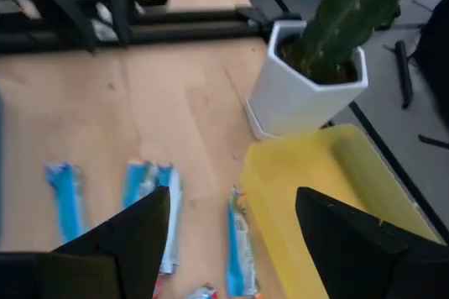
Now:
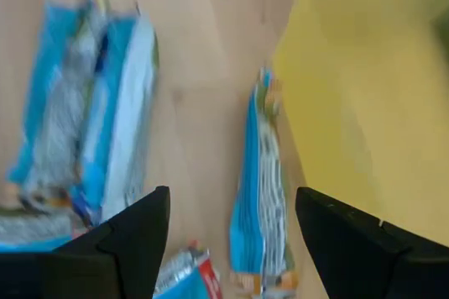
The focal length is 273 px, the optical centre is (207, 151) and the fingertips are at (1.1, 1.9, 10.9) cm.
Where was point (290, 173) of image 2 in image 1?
[256, 241]
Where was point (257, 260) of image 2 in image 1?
[241, 289]
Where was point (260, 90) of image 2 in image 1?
[233, 197]
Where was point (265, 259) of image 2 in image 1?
[245, 288]
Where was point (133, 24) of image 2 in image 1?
[170, 171]
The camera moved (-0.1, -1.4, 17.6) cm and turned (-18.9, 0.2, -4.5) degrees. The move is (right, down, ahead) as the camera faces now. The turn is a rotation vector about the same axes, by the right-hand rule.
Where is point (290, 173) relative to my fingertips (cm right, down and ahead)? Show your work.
Match in image 1: (256, 241)
Lens distortion: small
With the camera's turn undone = (256, 241) rotated by (18.9, -0.2, 4.5) degrees = (249, 151)
Disparity in x = 249 - 290 = -41 px
Pixels from centre = 249 - 207 = 42 px
Depth = (focal length · move right - pixels from centre · move ahead) / disparity = (273 · (-0.1) - 42 · 17.6) / (-41) = (-27.3 - 739.2) / (-41) = -766.5 / (-41) = 18.7 cm
Right of the camera = (x - centre x) · depth / focal length = (290 - 207) · 18.7 / 273 = 5.7 cm
Down from the camera = (y - centre y) · depth / focal length = (173 - 151) · 18.7 / 273 = 1.5 cm
From the fingertips = (right, down, depth) - fingertips = (5.7, 1.5, 18.7) - (1.1, 1.9, 10.9) = (4.6, -0.4, 7.8) cm
Between the fingers? no
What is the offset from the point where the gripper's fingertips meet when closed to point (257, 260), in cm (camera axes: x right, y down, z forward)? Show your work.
Match in image 1: (241, 289)
Lens distortion: small
With the camera's turn undone = (241, 289) rotated by (18.9, -0.2, 4.5) degrees = (230, 191)
Disparity in y = 191 - 260 = -69 px
Pixels from centre = 191 - 151 = 40 px
Depth = (focal length · move down - pixels from centre · move ahead) / disparity = (273 · (-1.4) - 40 · 17.6) / (-69) = (-382.2 - 704) / (-69) = -1086.2 / (-69) = 15.7 cm
Right of the camera = (x - centre x) · depth / focal length = (257 - 207) · 15.7 / 273 = 2.9 cm
Down from the camera = (y - centre y) · depth / focal length = (260 - 151) · 15.7 / 273 = 6.3 cm
From the fingertips = (right, down, depth) - fingertips = (2.9, 6.3, 15.7) - (1.1, 1.9, 10.9) = (1.8, 4.4, 4.8) cm
Between the fingers? no
